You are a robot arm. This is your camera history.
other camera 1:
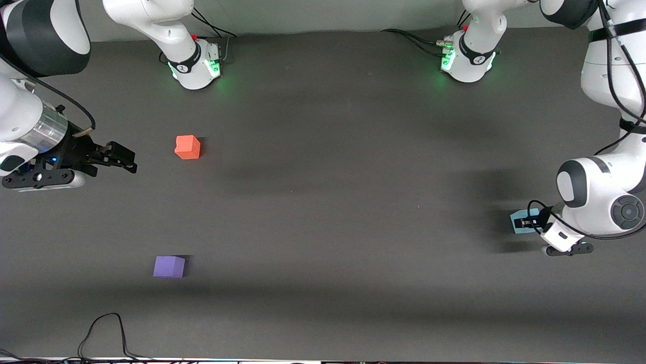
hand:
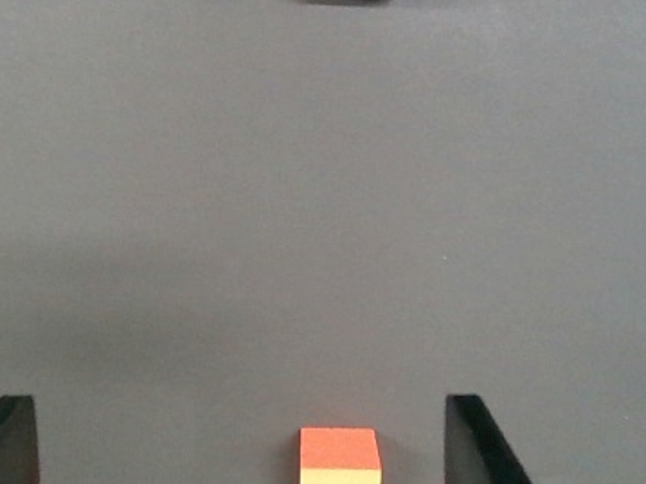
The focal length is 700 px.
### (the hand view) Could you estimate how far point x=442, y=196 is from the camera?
That's 55.1cm.

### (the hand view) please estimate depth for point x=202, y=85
Roughly 52.5cm.

